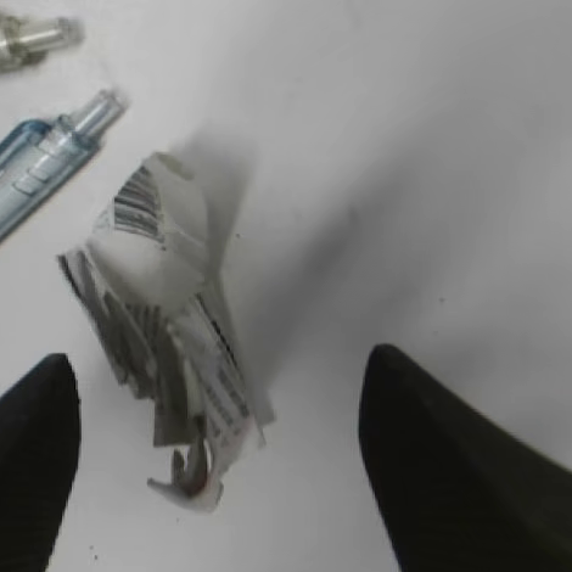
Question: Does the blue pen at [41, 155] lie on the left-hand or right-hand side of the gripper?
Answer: Left

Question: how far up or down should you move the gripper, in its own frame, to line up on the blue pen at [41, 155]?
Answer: Up 4.0 cm

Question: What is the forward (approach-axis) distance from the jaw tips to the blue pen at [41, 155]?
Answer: Around 3.9 cm

